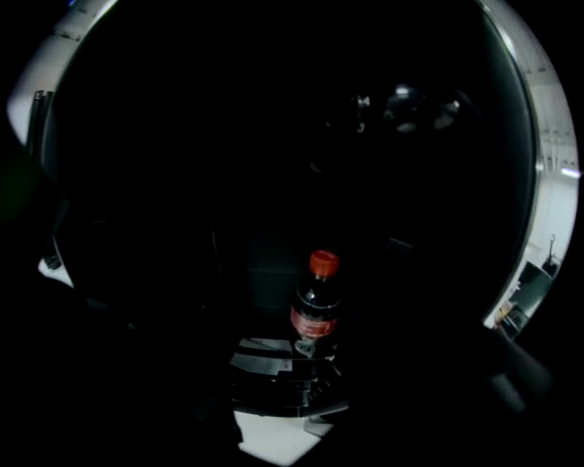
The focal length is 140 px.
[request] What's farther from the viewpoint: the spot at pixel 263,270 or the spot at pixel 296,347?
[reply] the spot at pixel 263,270
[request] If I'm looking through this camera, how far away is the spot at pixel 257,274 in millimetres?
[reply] 381 mm
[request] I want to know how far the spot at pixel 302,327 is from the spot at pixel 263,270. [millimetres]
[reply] 265 mm
